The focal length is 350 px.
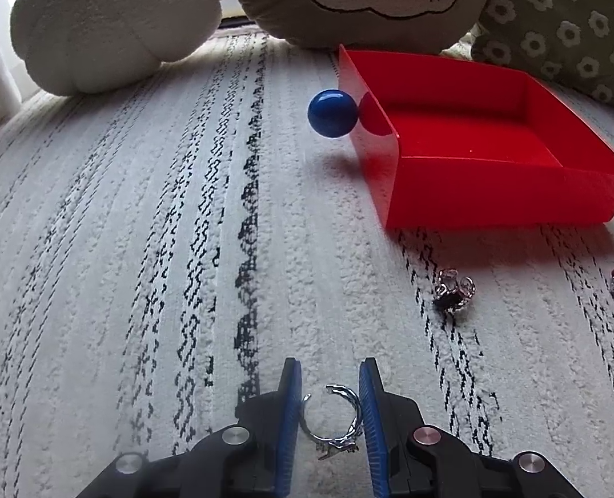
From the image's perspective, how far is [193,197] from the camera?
0.229m

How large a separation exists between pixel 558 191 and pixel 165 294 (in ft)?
0.788

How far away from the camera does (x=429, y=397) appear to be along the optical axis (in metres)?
0.137

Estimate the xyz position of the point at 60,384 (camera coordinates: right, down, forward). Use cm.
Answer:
(-13.1, 6.7, 14.1)

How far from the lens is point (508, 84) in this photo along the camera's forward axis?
0.291m

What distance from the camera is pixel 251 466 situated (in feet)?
0.215

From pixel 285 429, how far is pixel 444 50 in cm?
58.0

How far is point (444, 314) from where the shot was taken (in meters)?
0.164

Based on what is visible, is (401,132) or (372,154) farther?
(401,132)

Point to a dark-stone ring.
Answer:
[454,290]

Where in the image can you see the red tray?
(484,187)

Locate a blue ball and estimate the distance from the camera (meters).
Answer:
[331, 113], 0.220 meters

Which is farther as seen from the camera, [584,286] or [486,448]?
[584,286]

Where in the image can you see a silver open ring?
(331, 422)

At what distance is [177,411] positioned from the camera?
0.444 ft

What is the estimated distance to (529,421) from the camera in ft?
0.405

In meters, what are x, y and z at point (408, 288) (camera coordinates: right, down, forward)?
(0.052, 0.020, 0.175)

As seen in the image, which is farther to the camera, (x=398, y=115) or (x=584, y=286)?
(x=398, y=115)

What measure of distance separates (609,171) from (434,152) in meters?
0.151

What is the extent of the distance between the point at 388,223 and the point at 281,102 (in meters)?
0.191

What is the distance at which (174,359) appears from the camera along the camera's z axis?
0.499 feet
